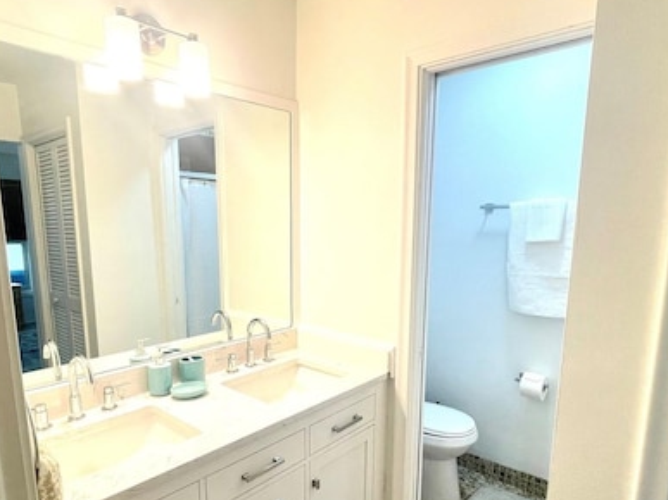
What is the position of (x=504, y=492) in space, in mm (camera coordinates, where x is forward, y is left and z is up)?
(2355, -925, -1333)

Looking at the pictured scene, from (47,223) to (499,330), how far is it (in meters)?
2.15

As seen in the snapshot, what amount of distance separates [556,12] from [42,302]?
181 centimetres

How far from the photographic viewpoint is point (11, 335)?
43cm

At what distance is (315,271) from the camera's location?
2.08 meters

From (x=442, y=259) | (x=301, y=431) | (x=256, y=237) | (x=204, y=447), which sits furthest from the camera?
(x=442, y=259)

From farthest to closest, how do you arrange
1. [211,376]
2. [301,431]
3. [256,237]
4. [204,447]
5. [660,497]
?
[256,237]
[211,376]
[301,431]
[204,447]
[660,497]

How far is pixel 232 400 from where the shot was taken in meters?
1.52

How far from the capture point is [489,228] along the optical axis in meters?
2.49

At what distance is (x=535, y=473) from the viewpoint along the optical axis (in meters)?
2.33

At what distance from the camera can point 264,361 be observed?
195cm

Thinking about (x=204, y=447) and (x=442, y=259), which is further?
(x=442, y=259)

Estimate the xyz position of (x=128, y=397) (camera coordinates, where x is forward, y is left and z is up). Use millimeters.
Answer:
(1518, 739, -534)

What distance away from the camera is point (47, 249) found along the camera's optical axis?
143 centimetres

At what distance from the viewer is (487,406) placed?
250cm

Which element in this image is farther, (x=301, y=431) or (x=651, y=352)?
(x=301, y=431)

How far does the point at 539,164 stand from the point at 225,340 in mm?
1733

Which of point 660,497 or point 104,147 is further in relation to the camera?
point 104,147

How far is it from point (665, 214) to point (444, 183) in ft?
6.59

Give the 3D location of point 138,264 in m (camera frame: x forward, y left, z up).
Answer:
(1.69, 0.75, -0.07)

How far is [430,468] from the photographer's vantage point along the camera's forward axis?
86.4 inches

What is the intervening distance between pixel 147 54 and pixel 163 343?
40.8 inches

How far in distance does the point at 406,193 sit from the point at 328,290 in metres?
0.57
